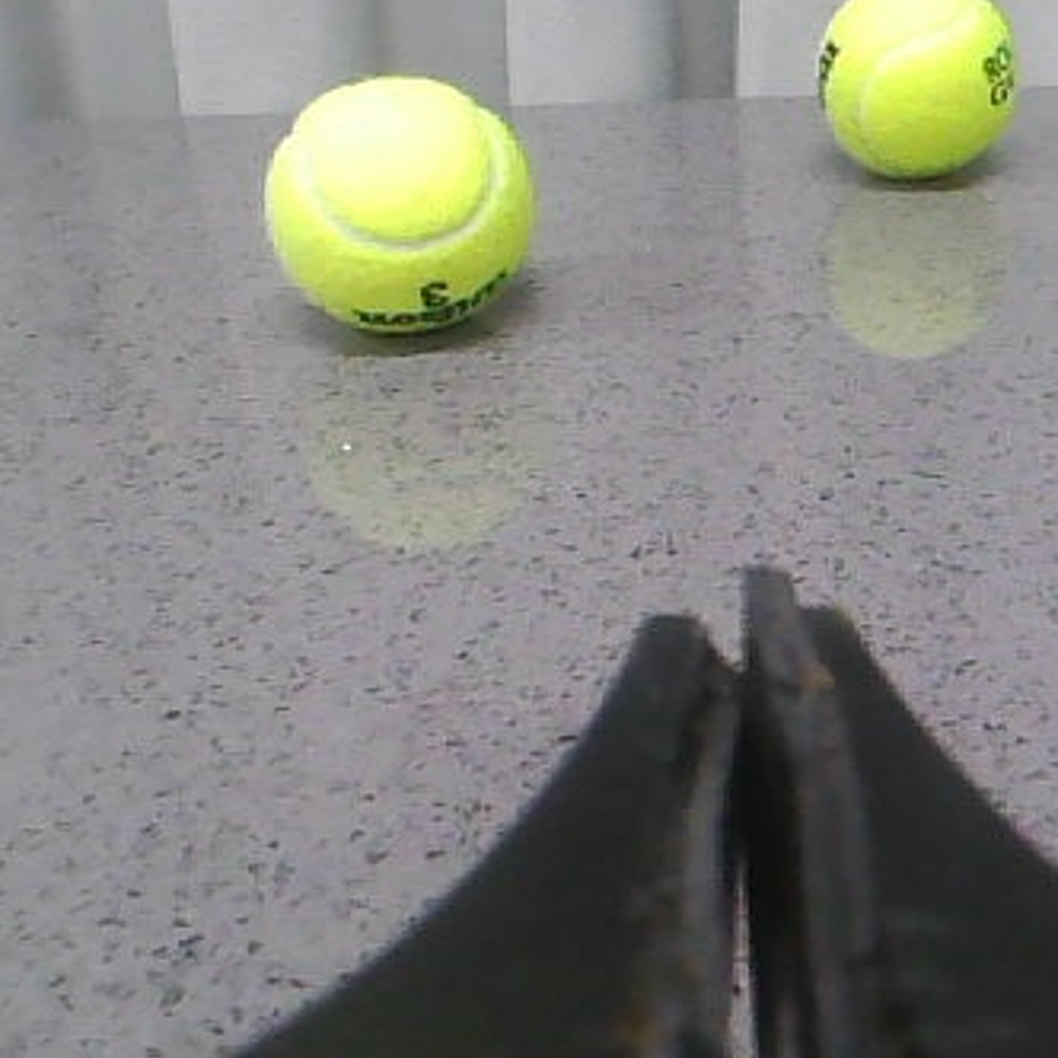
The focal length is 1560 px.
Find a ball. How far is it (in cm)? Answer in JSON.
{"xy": [396, 183], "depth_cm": 36.5}
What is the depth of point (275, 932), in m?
0.209
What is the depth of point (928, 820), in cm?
8.6
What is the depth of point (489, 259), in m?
0.381
